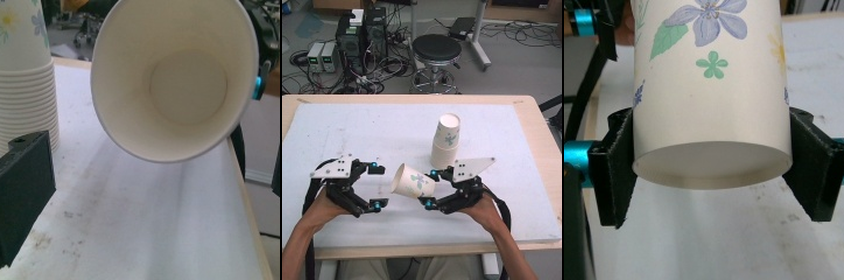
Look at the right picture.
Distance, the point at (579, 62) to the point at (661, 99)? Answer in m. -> That's roughly 2.019 meters.
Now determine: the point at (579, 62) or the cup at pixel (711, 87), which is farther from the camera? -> The point at (579, 62) lies farther out.
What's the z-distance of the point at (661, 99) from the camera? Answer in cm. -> It's about 7.9 centimeters away.
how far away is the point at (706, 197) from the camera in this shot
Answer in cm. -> It's roughly 22.0 centimeters from the lens.
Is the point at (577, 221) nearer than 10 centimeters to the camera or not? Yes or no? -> Yes
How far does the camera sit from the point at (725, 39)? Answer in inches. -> It's about 3.1 inches away.
